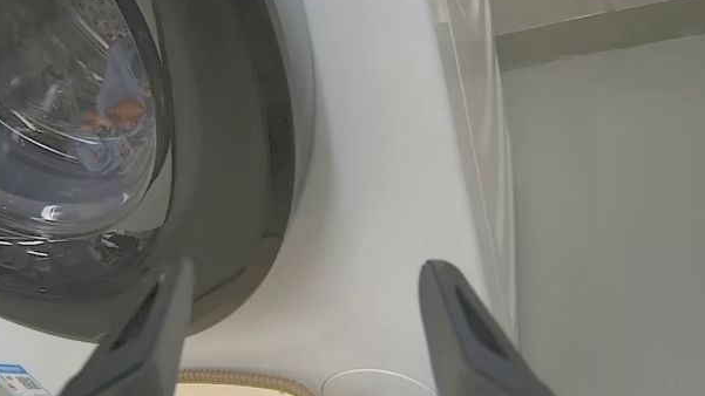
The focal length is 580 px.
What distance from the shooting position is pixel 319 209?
35.5 cm

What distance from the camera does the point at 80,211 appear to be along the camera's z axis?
0.410 m

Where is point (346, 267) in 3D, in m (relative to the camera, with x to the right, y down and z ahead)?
(-0.004, 0.046, 0.382)

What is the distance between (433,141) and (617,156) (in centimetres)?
49.3

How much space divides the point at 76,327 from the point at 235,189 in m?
0.215

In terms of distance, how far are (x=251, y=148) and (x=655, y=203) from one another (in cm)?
52.8

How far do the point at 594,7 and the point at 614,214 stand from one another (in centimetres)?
37.3

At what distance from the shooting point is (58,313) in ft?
1.351

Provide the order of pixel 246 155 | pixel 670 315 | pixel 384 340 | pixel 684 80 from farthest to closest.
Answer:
1. pixel 684 80
2. pixel 670 315
3. pixel 384 340
4. pixel 246 155

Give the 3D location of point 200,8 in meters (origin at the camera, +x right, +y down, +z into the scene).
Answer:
(-0.065, -0.082, 0.238)

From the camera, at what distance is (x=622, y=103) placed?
2.637 feet

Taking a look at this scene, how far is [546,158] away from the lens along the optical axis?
2.461ft

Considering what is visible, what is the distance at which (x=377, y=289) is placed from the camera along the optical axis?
390mm

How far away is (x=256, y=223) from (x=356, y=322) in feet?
0.475

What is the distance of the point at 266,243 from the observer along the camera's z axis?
0.317m

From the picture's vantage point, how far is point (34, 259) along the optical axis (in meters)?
0.407

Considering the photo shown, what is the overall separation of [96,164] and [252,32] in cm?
24.4

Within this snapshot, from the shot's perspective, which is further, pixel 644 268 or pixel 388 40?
pixel 644 268

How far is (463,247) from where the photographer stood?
35.4cm

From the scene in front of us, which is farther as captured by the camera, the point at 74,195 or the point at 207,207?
the point at 74,195

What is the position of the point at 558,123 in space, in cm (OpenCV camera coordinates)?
(27.5, -10.1, 79.8)

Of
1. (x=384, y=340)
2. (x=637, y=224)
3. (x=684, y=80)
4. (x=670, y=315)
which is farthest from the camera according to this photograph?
(x=684, y=80)

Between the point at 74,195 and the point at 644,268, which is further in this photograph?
the point at 644,268
